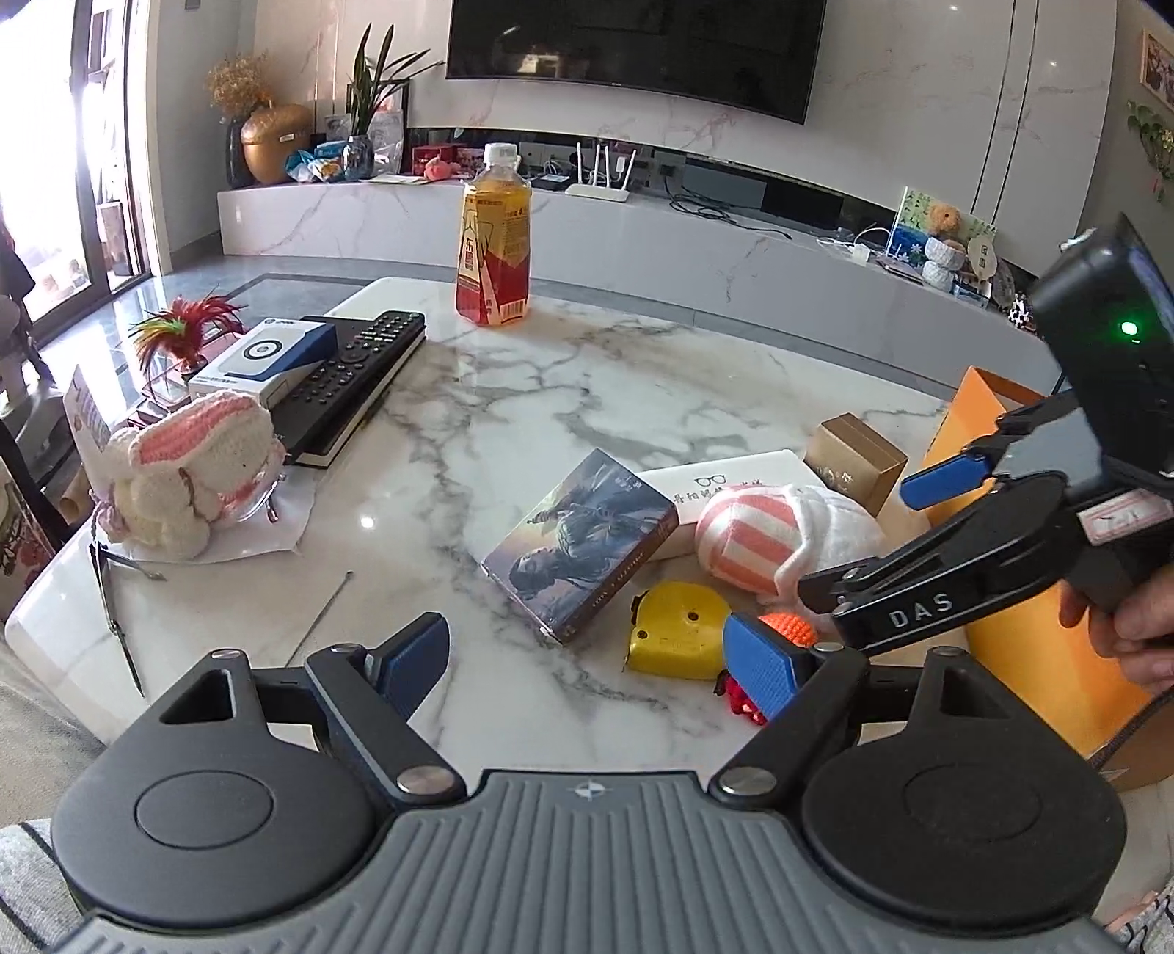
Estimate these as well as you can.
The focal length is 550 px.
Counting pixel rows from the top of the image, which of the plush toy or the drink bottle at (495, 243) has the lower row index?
the drink bottle
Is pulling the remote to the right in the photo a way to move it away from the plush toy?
no
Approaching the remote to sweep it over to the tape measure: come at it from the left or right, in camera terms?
left
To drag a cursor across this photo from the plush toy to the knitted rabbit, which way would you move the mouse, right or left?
left
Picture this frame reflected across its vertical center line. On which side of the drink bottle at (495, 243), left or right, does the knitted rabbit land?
right
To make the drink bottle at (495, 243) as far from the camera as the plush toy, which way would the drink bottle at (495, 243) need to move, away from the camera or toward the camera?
toward the camera
